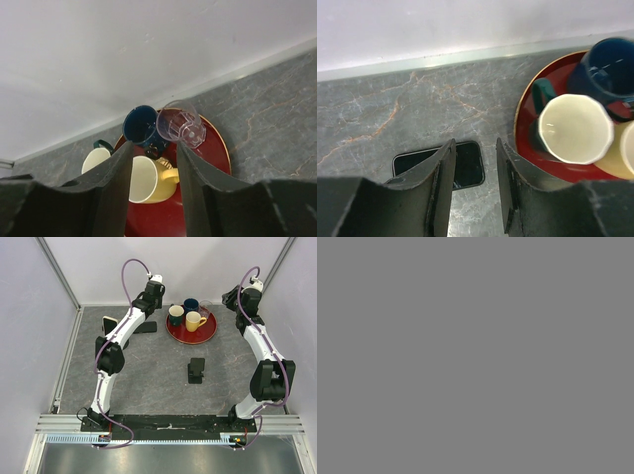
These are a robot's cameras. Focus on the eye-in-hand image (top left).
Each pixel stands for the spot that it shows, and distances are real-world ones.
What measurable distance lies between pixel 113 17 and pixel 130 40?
0.175 ft

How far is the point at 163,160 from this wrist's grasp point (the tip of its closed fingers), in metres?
0.304

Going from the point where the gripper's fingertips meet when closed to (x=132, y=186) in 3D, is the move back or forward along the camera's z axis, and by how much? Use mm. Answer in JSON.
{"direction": "forward", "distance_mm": 199}

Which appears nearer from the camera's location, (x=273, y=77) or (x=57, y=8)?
(x=57, y=8)

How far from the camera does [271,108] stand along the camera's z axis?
377 millimetres

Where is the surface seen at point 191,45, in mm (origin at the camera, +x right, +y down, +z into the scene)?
(67, -148, 388)

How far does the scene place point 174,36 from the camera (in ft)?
1.202

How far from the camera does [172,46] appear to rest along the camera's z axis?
1.268 feet

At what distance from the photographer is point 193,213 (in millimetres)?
85

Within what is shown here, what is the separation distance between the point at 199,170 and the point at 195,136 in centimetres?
31.6

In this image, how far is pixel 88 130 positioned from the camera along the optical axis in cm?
63.5

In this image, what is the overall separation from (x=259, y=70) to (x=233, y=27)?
12.1cm

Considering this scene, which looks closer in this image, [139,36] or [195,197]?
[195,197]

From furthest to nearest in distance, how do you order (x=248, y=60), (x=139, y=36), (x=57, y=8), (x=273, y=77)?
(x=248, y=60) > (x=273, y=77) > (x=139, y=36) > (x=57, y=8)

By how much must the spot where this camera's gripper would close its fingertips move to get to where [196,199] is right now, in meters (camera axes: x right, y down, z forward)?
(0.018, 0.012, -0.072)

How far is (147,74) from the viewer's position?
0.451 meters

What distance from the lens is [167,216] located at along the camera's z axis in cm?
39.3

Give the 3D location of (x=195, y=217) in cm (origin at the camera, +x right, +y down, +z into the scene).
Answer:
(1.6, 4.1, 8.1)

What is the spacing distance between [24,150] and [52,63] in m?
0.526

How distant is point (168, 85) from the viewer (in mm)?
490

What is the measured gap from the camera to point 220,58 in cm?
42.5

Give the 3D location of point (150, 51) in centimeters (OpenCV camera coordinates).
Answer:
(-1.4, -13.7, 39.3)

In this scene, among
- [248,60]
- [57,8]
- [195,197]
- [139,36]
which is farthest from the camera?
[248,60]

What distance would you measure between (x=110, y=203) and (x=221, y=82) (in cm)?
43.2

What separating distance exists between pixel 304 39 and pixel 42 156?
33.53 inches

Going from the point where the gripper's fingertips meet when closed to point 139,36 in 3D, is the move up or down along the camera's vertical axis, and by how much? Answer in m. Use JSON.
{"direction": "up", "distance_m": 0.176}

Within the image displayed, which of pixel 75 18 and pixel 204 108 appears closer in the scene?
pixel 75 18
